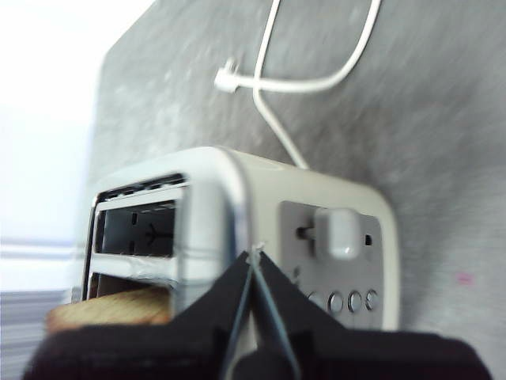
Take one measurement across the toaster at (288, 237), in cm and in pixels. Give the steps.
True size ≈ 26.3 cm
Endpoints: (90, 221), (397, 247)
Size in the image = √((397 − 90)² + (247 − 221)²) = 308 px
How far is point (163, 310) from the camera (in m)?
0.227
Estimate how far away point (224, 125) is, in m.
0.523
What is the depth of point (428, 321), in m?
0.274
